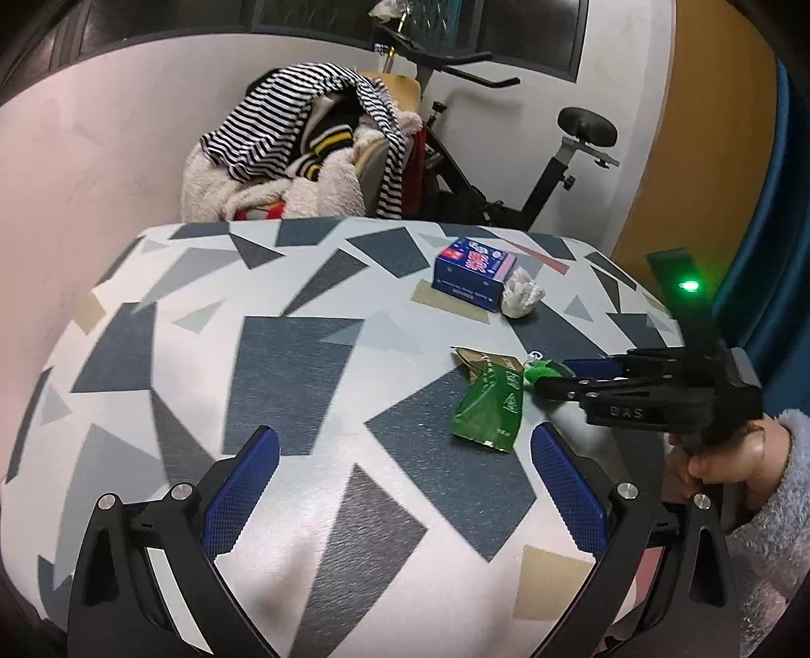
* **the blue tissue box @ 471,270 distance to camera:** 13 in
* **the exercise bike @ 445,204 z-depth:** 42 in
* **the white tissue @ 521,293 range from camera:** 12 in
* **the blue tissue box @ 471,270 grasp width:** 3 in
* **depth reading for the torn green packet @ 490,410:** 8 in
